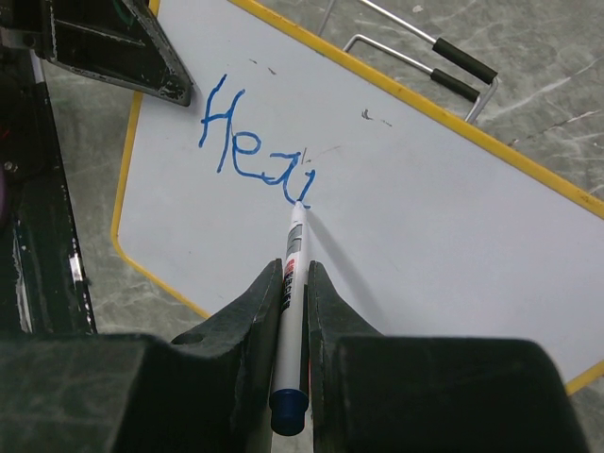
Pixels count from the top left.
What is the distance between the camera and the spot at column 47, row 136? Use inches. Answer in a sentence.

The scene depth at the spot at column 47, row 136 is 16.7 inches.

is the spot at column 45, row 96 closer than 39 inches to the camera

Yes

camera to the spot at column 426, row 174 longer than camera to the spot at column 85, row 168?

No

Find the depth of the spot at column 151, row 419. Use inches. Answer in a sentence.

The distance from the camera to the spot at column 151, row 419 comes out to 1.5 inches.

